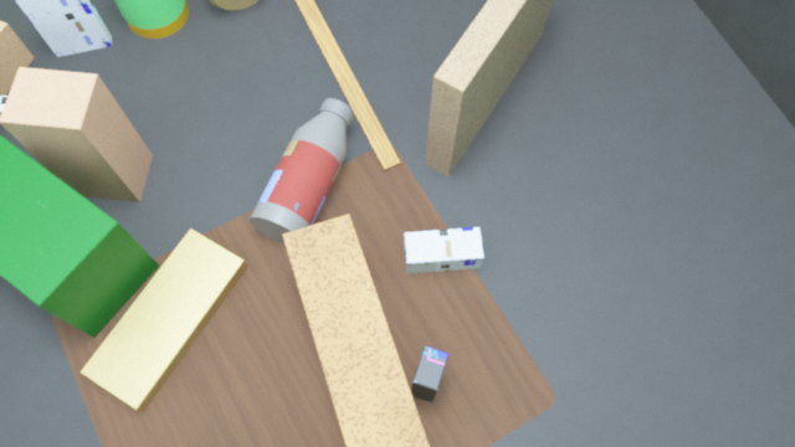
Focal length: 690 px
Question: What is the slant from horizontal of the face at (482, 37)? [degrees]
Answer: About 0°.

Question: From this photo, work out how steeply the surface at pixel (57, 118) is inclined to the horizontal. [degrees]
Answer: About 0°.

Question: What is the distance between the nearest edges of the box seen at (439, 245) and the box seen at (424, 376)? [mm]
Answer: About 77 mm.

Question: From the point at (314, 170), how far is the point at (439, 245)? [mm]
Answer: About 122 mm.

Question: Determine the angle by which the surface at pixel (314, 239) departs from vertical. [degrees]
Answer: About 90°.

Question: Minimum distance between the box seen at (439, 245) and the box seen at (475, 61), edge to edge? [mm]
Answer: About 62 mm.

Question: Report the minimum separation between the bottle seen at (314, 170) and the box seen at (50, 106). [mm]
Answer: About 109 mm.

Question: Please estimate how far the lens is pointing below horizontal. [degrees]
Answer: About 68°.

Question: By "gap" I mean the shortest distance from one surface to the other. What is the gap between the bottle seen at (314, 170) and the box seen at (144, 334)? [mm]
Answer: About 29 mm.

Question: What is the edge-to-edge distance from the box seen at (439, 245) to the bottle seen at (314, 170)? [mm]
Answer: About 76 mm.

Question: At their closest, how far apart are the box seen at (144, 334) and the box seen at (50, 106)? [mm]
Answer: About 63 mm.

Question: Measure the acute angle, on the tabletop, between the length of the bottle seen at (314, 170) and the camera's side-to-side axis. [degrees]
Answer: About 68°.

